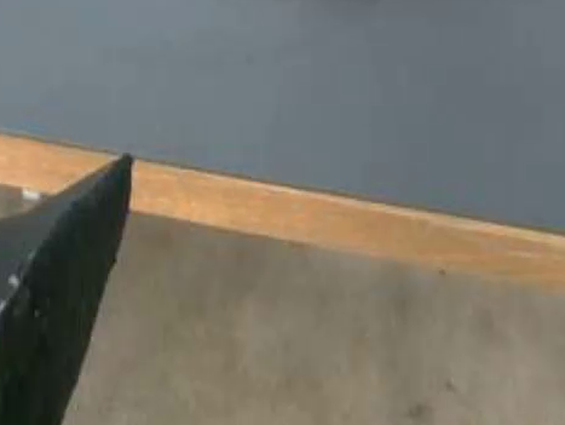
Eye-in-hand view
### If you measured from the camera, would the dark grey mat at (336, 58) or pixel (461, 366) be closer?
the dark grey mat at (336, 58)

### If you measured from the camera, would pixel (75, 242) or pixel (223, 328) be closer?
pixel (75, 242)

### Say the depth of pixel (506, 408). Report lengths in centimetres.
roughly 101.4 centimetres

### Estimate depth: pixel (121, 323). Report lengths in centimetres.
roughly 99.4 centimetres

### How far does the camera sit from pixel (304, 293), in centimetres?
roughly 107.1 centimetres

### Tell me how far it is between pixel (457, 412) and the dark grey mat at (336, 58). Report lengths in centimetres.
roughly 85.1 centimetres

